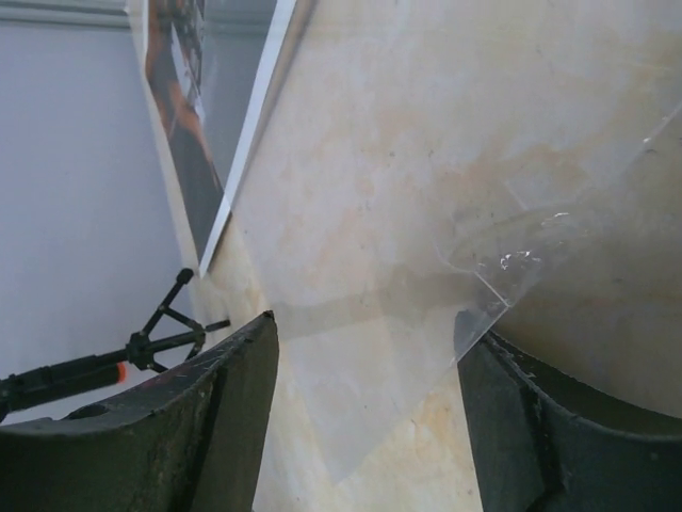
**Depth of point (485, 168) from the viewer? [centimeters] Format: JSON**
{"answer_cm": 12.8}

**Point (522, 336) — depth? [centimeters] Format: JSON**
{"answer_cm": 12.7}

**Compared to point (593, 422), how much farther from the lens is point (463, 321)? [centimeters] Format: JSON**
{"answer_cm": 8.7}

